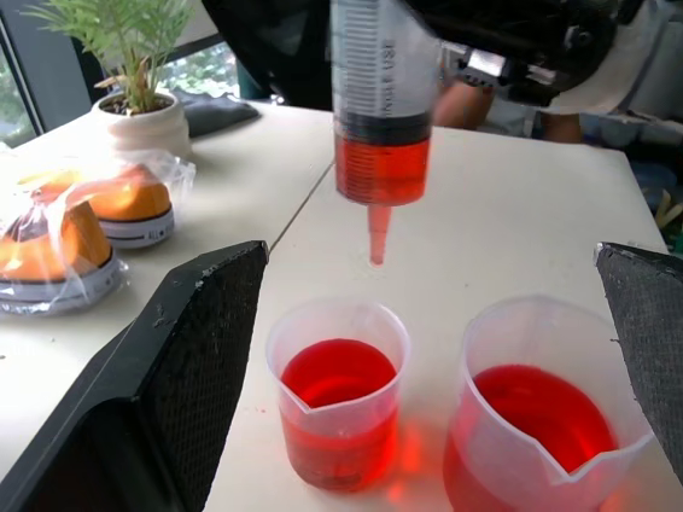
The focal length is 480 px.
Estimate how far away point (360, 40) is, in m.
0.163
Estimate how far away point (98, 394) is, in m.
0.056
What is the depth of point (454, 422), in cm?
23.7
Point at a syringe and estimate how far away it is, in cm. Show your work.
Pixel: (384, 56)
Opposite edges: (334, 98), (435, 98)
Apparent size = 435 - 334 = 101 px
Actual size ~ 3.7 cm
Distance from the camera = focal length * actual size / apparent size = 480 * 3.7 / 101 = 17.6 cm
